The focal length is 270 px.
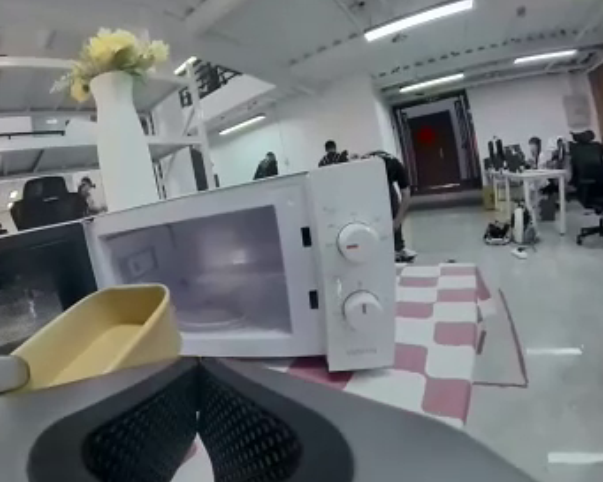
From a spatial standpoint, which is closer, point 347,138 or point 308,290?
point 308,290

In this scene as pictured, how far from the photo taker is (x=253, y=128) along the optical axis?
4.86 metres

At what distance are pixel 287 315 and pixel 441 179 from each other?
20.814ft

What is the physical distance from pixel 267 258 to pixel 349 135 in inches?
178.43

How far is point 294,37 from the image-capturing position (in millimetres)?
3002

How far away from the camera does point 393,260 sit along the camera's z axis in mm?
296

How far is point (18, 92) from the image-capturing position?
0.77 m

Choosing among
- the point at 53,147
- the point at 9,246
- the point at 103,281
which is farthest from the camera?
the point at 53,147

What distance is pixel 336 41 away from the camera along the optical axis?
10.869ft

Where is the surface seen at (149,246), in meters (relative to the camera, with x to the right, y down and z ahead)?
(-0.323, 0.013, 0.509)

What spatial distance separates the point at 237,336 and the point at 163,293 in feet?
0.66

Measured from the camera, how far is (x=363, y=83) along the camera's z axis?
14.427 ft

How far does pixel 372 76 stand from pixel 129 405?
558.0cm

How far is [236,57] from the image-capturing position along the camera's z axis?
2790 millimetres

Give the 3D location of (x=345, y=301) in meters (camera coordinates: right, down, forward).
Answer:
(0.050, 0.066, 0.308)

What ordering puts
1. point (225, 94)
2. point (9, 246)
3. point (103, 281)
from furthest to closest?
point (225, 94), point (103, 281), point (9, 246)

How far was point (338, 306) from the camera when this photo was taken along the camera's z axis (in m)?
0.31

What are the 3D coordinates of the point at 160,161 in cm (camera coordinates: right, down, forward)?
(-109.7, -65.5, 186.8)

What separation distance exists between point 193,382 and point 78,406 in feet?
0.15

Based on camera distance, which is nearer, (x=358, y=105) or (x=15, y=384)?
(x=15, y=384)

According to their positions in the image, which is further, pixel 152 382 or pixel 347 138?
pixel 347 138

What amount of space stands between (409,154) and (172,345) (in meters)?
6.46

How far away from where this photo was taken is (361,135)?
181.33 inches
